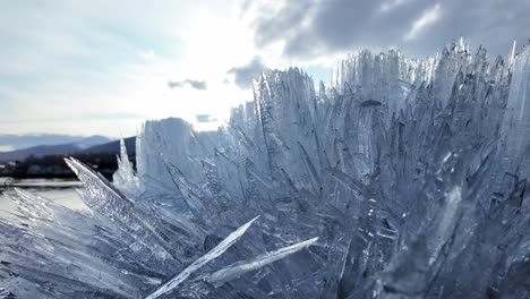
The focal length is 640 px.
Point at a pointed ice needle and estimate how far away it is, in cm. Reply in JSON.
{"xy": [256, 263], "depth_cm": 43.0}
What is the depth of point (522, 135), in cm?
48.3
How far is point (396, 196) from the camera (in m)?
0.482
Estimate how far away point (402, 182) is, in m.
0.493
